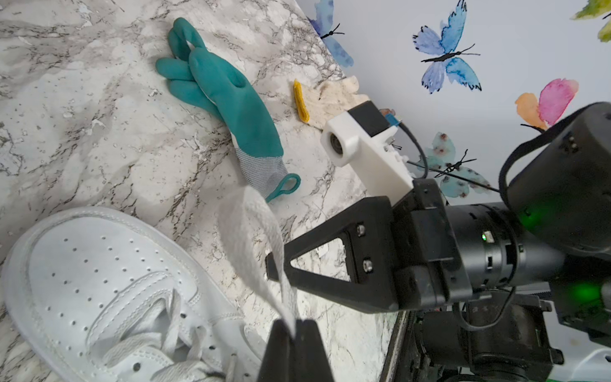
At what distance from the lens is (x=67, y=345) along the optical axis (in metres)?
0.14

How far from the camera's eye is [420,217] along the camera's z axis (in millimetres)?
156

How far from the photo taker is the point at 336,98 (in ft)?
1.53

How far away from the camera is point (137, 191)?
236mm

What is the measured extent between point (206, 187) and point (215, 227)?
0.128 feet

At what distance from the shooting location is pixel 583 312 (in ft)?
0.57

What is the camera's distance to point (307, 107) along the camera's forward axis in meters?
0.41

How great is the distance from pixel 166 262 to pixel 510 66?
556 mm

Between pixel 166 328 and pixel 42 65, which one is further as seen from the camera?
pixel 42 65

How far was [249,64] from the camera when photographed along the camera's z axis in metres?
0.37

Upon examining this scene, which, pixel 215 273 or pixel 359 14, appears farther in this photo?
pixel 359 14

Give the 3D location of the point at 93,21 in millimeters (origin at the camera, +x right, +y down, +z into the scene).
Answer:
(-202, -151, 248)

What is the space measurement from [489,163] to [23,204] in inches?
26.28

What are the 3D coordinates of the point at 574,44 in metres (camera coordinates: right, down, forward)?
(0.384, -0.198, 0.412)

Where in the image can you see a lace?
[251, 230]

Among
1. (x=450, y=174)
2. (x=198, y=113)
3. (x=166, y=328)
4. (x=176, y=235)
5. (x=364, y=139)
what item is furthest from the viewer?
(x=450, y=174)

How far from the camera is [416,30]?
49.4 centimetres

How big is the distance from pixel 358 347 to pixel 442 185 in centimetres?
41.1
